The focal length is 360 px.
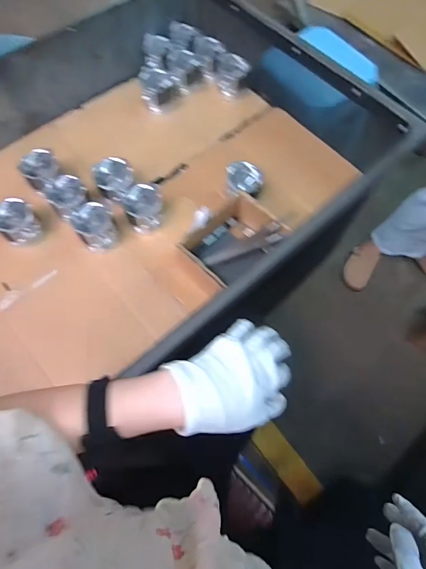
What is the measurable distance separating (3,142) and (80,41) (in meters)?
0.30

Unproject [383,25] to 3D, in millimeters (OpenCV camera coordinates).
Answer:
(743, -1129, 1586)

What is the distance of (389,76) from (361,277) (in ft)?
3.13

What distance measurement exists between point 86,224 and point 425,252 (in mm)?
1039

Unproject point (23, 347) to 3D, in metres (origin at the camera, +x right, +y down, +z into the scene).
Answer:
(-0.376, 0.126, 0.718)

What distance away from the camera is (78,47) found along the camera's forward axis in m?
0.84

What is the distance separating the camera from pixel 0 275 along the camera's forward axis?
0.78 metres

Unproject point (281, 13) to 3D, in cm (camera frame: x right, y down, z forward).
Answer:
(31.2, -122.7, 164.7)

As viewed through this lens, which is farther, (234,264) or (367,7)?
(367,7)

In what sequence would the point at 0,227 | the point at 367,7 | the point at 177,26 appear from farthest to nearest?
the point at 367,7 > the point at 177,26 > the point at 0,227

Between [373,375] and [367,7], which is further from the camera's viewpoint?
[367,7]

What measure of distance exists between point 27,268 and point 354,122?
1046 millimetres

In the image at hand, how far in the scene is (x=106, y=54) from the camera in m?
0.90

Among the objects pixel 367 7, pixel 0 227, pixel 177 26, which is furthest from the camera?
pixel 367 7

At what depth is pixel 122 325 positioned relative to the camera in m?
0.77

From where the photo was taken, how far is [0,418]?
275 mm

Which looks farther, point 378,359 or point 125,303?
point 378,359

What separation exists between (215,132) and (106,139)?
282 millimetres

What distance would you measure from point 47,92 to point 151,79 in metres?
0.26

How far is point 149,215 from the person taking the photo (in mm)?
776

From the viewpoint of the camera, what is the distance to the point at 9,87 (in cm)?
81.0

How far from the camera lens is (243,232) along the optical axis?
825 mm

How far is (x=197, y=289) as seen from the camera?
76.9 cm
